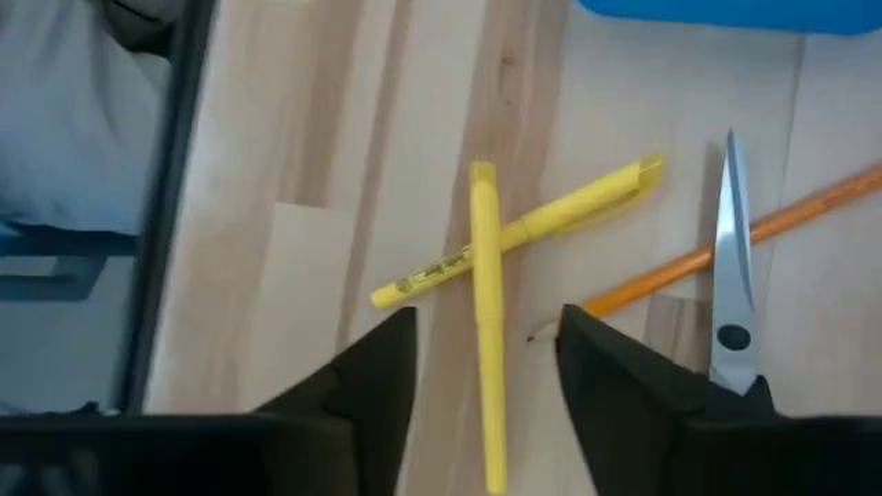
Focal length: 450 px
Q: How far laterally do the gripper fingers have to travel to be aligned with the orange pencil? Reply in plain English.
A: With respect to the gripper tips, the lateral displacement of the orange pencil is 0.146 m to the right.
Q: 0.2 m forward along the gripper axis — would that still leave it short of the orange pencil?
A: Nope
Q: Which way and how far, horizontally and vertically, to line the fingers up with the yellow marker at (596, 201)? Reply in plain English.
A: The lateral and vertical move bringing the gripper in line with the yellow marker at (596, 201) is 0.051 m to the right and 0.010 m up.
Q: In the wrist cam view, is the orange pencil up or down from where the gripper points, and by how much? Reply in plain English.
A: In the gripper frame, the vertical correction needed to align with the orange pencil is 0.018 m up.
Q: Forward distance along the gripper's axis, fingertips to the yellow marker at (596, 201)? Reply in plain English.
A: In the gripper's forward direction, the gap from the tips to the yellow marker at (596, 201) measures 0.082 m.
